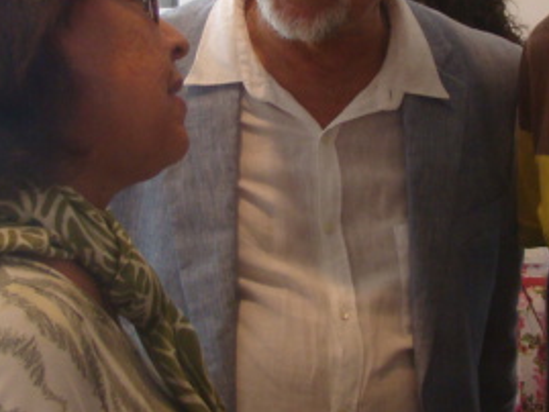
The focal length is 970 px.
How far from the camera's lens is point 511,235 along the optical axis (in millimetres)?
1514

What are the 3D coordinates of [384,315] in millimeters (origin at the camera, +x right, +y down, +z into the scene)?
(164, 160, 1448)

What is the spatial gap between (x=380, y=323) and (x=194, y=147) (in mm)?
378

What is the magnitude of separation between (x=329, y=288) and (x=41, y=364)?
654 millimetres

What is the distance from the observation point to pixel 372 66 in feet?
5.04

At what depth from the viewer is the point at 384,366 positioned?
56.4 inches

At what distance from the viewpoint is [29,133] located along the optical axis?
1.01 meters

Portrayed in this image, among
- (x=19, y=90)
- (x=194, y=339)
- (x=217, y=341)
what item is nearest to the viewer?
(x=19, y=90)

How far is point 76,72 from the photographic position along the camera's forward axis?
3.32ft

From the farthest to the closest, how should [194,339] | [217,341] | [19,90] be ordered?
[217,341] > [194,339] > [19,90]

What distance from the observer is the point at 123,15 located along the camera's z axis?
1.04m

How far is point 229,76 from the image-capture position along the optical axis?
1.48 metres

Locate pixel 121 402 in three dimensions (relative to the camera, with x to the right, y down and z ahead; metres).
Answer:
(-0.14, 0.18, 0.94)

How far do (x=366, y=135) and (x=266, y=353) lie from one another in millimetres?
360

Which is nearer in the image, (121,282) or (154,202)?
(121,282)

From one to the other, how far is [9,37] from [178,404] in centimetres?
43

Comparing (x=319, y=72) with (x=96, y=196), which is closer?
(x=96, y=196)

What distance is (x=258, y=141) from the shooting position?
58.6 inches

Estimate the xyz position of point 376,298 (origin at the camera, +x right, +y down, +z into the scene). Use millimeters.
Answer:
(152, 136, 1446)

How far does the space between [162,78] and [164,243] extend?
1.41ft

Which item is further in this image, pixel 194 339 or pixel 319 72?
pixel 319 72

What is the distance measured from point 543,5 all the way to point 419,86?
4.26 ft

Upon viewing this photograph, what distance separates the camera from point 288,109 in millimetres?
1472
